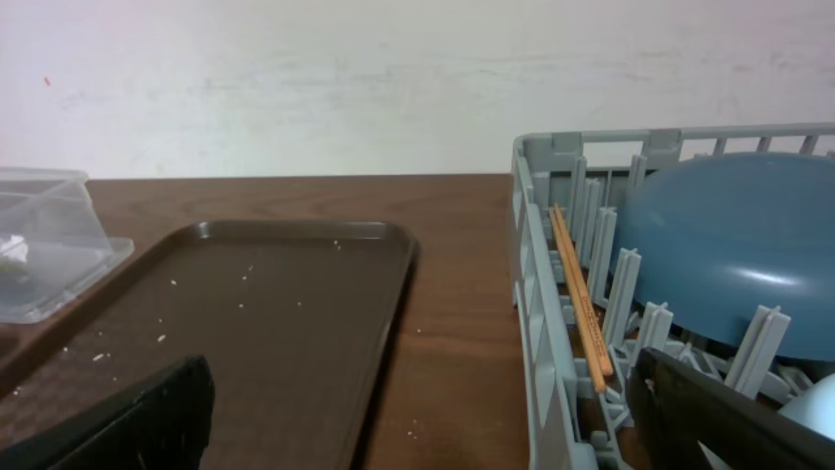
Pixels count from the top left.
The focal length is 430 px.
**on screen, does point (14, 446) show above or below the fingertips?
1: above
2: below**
2

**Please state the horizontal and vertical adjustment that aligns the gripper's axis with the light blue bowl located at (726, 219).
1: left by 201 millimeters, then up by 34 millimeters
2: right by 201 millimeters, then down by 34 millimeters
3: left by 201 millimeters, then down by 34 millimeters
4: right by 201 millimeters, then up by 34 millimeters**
2

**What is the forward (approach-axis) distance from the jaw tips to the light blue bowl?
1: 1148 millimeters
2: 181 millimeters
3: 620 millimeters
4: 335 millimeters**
2

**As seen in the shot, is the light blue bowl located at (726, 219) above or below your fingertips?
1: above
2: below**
1

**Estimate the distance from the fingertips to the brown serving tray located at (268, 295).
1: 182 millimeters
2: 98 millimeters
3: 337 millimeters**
3

